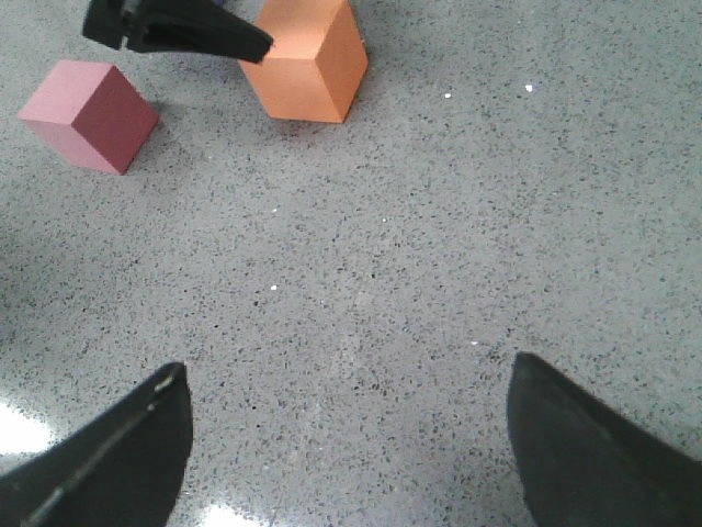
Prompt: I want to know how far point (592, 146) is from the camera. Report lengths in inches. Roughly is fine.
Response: 13 inches

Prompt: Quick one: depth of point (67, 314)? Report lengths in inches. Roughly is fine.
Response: 15 inches

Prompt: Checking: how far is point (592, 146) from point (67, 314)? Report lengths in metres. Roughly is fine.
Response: 0.36 metres

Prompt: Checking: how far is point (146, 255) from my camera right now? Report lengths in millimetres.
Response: 381 millimetres

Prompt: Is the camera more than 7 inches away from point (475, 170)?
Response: Yes

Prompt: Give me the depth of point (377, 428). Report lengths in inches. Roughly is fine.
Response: 11 inches

